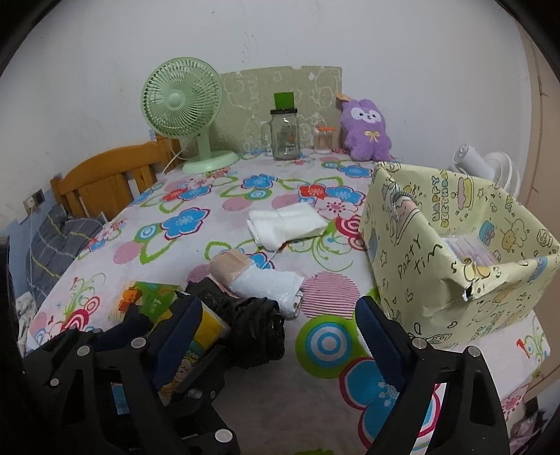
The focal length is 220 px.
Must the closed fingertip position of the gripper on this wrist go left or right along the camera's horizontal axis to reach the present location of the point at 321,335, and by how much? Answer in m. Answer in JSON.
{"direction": "right", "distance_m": 0.034}

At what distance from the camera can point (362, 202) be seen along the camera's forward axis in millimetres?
328

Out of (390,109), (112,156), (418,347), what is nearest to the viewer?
(418,347)

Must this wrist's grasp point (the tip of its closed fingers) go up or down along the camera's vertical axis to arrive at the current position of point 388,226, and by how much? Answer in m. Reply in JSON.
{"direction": "up", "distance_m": 0.047}

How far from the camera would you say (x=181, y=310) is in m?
0.087

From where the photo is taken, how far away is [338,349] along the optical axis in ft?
0.480

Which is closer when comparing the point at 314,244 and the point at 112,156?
the point at 314,244

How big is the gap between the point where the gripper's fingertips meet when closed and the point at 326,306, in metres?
0.070

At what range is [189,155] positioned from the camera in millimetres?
683

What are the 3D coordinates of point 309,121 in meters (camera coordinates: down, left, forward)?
(-0.373, -0.097, 0.603)

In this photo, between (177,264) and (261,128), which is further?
(261,128)

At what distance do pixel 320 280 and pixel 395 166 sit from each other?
0.449 feet

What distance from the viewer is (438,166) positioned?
0.627 meters

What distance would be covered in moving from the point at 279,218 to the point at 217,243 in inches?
3.42

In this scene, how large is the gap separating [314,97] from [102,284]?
697 mm

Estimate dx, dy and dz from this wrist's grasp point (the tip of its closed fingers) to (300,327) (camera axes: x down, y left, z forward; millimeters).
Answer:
(35, -17, 37)

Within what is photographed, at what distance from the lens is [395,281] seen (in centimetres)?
13.8

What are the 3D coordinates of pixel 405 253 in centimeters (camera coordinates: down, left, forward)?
(0.8, -8.2, 12.1)

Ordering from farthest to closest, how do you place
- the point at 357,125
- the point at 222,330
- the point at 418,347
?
the point at 357,125, the point at 222,330, the point at 418,347

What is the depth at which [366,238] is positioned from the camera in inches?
8.71

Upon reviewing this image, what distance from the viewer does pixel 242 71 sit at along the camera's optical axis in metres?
0.510

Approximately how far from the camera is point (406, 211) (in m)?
0.121

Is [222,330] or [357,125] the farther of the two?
[357,125]

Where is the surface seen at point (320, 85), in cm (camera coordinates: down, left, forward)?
(-47.3, -12.9, 52.8)

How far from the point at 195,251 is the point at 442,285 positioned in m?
0.256

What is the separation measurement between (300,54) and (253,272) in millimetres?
659

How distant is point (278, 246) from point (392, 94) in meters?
0.664
